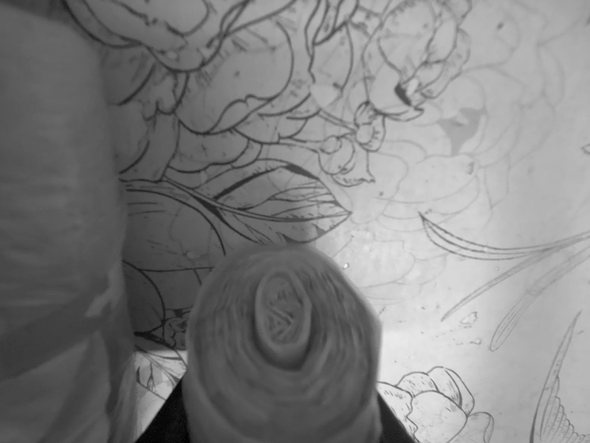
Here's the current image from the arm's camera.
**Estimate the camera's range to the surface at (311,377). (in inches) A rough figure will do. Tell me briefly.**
Its depth is about 3 in.

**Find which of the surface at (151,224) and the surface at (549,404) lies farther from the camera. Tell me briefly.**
Looks like the surface at (549,404).

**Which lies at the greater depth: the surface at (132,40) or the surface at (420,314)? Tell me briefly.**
The surface at (420,314), I'd say.

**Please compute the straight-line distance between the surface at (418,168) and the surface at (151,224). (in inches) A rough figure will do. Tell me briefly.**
The distance is about 3 in.

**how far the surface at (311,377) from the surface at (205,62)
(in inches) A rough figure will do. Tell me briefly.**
3 in or so.

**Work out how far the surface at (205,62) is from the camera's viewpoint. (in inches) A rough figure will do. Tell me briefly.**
3 in from the camera.

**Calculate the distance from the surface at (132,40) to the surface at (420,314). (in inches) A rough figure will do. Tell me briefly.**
Somewhere around 5 in.

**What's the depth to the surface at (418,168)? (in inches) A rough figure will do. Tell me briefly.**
Roughly 3 in.

